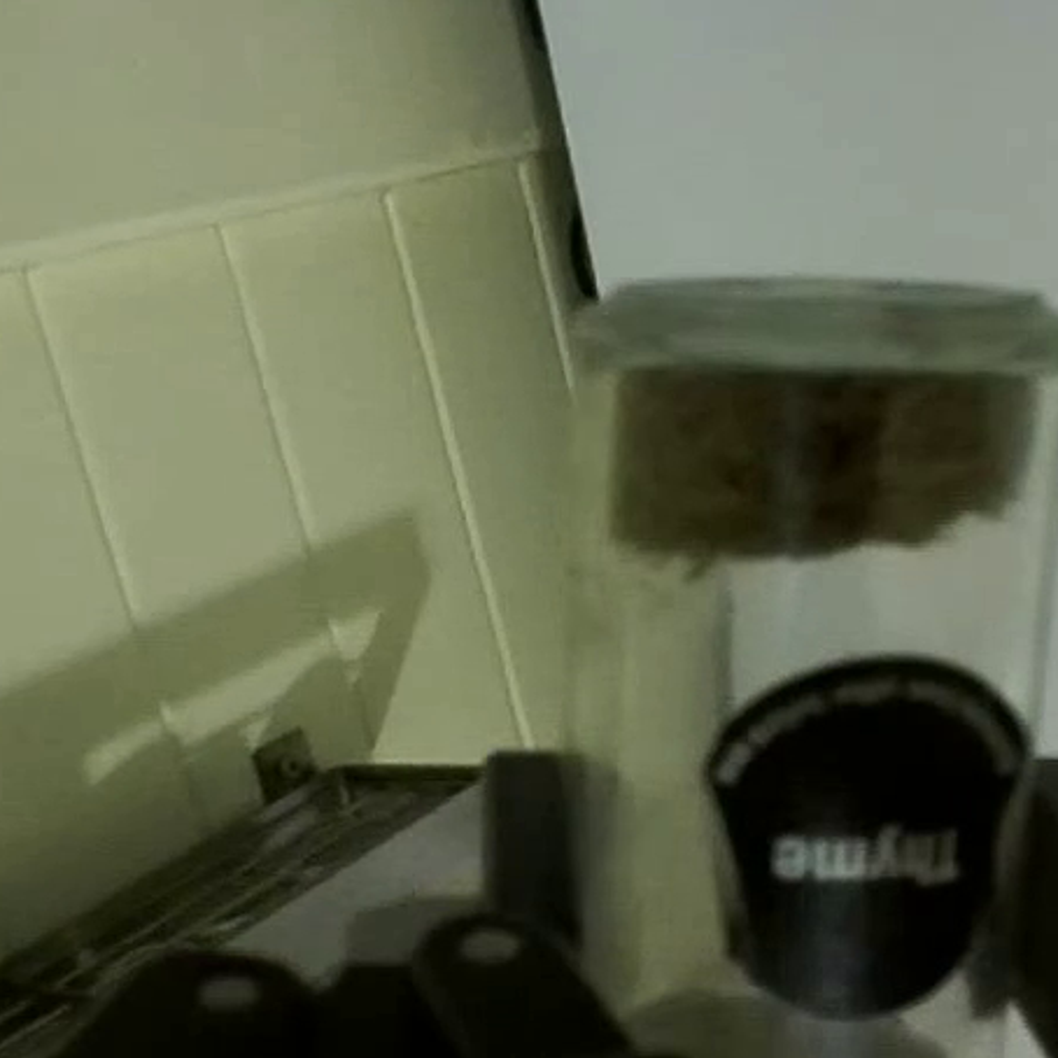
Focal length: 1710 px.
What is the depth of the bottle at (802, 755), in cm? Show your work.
Real size: about 3.8 cm
Endpoints: (573, 753), (1028, 758)
Apparent size = sqrt((1028 - 573)^2 + (758 - 753)^2) = 455 px
Depth = focal length * real size / apparent size = 1710 * 3.8 / 455 = 14.3 cm
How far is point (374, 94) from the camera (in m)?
0.611
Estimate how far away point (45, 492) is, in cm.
52.5
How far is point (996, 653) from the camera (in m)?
0.140
